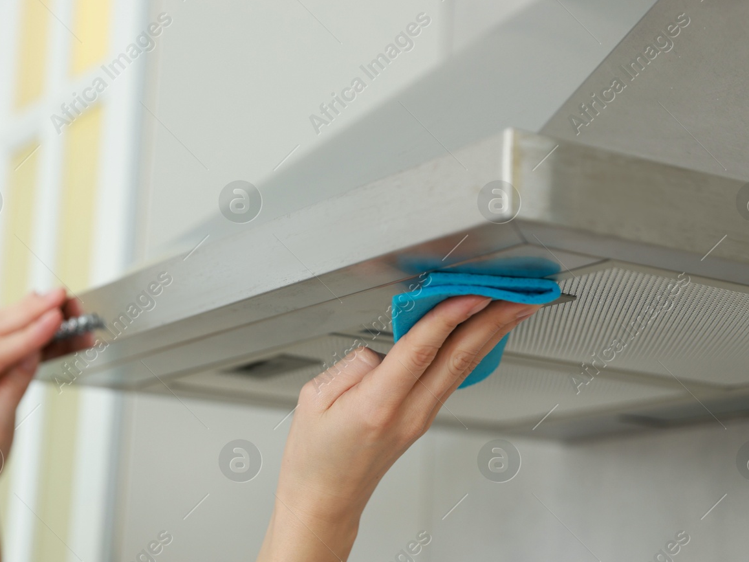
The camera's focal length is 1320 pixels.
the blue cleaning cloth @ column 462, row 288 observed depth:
88.7 centimeters
